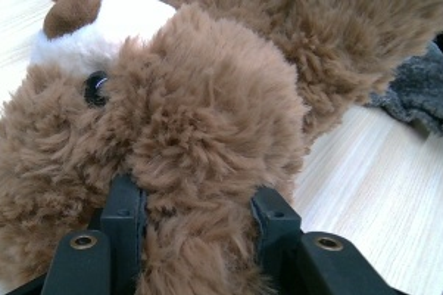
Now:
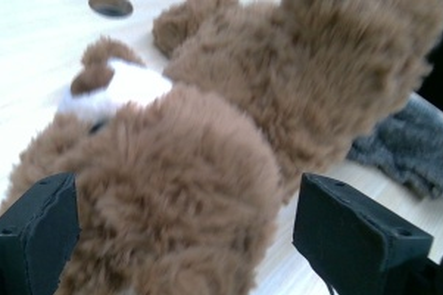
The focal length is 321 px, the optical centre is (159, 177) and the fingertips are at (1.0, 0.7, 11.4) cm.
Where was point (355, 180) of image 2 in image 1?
[359, 125]
